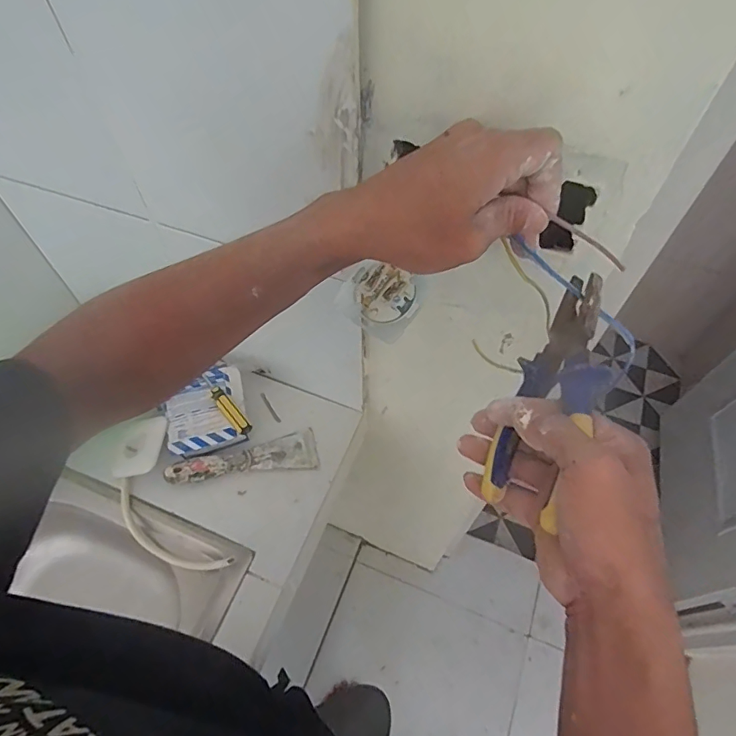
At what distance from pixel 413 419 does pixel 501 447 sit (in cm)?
40.7

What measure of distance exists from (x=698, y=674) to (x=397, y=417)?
116.0 cm

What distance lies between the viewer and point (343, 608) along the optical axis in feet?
4.61

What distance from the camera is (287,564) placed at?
606 mm

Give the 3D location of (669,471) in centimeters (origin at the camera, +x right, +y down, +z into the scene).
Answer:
(93.3, 32.1, 149.8)

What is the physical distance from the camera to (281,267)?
28.7cm

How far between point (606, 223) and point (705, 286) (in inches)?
64.68

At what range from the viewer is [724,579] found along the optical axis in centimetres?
111.3

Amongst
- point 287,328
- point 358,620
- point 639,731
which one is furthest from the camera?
point 358,620

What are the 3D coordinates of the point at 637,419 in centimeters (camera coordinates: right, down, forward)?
(101.1, 19.5, 181.7)

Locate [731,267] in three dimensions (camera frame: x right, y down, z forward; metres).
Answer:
(1.184, -0.326, 1.574)

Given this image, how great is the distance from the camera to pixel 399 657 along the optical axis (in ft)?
4.40

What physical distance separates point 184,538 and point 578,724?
50.3cm

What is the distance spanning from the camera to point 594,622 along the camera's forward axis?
9.66 inches

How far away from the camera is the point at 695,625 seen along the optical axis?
123.4 centimetres

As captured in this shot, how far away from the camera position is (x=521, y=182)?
0.965 feet

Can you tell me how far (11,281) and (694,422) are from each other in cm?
167.9

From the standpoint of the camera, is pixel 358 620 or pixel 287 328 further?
pixel 358 620

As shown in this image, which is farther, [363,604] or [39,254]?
[363,604]

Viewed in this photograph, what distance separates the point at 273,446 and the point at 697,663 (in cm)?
131.3

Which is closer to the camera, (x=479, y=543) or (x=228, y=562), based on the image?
(x=228, y=562)

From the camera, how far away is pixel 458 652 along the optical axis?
4.412 ft

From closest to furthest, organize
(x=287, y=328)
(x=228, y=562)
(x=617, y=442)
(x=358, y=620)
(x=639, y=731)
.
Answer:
(x=639, y=731) < (x=617, y=442) < (x=228, y=562) < (x=287, y=328) < (x=358, y=620)
